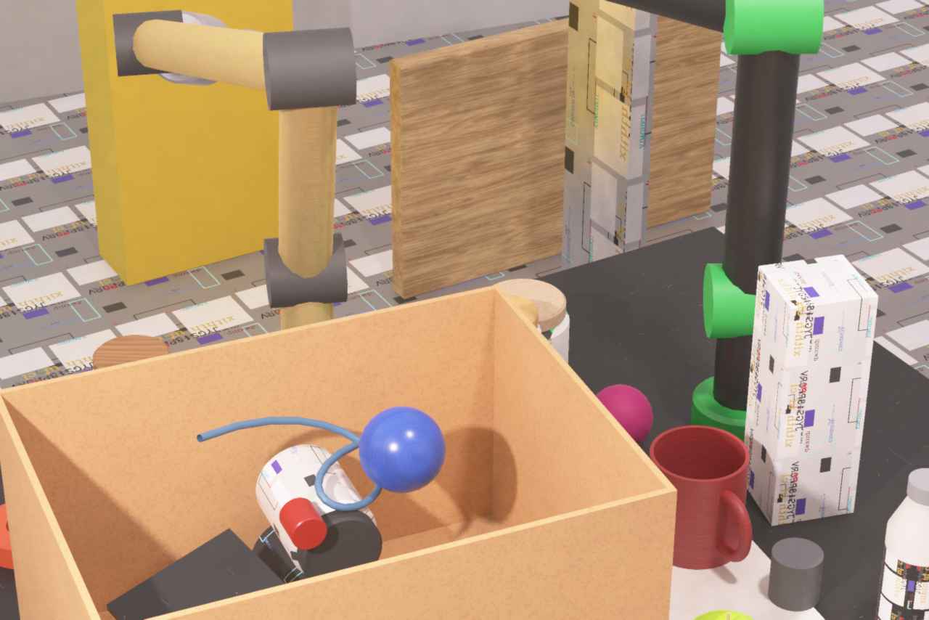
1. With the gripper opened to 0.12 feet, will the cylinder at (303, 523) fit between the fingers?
yes
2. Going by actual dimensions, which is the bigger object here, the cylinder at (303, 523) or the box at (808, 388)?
the box
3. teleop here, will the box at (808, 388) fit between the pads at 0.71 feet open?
yes
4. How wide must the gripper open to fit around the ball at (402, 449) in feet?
0.2 feet
